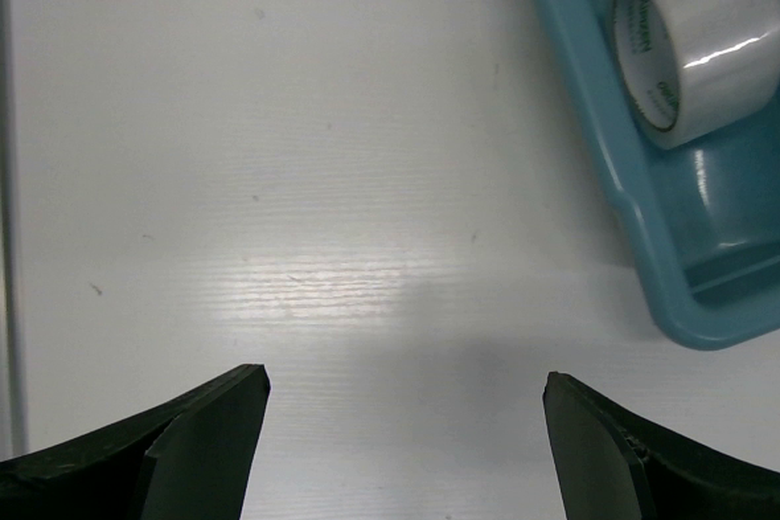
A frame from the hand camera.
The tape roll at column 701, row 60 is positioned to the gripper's right.
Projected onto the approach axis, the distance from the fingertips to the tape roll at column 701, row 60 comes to 16.3 centimeters.
